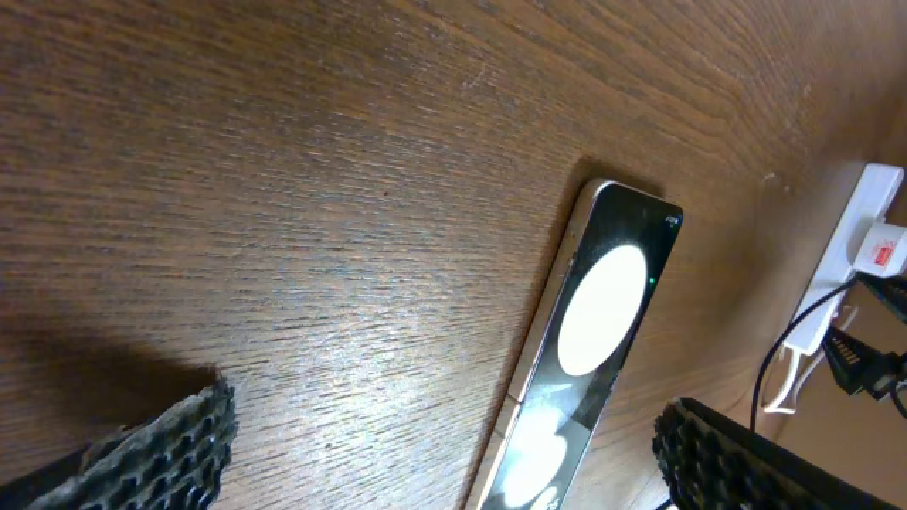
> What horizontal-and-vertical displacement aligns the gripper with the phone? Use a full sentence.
Aiming the tool tip at the phone without moving forward requires 2.4 inches right and 0.4 inches up.
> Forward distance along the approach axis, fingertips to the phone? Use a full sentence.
Counting only the direction the gripper points, the phone is ahead of the jaw tips by 3.2 inches.
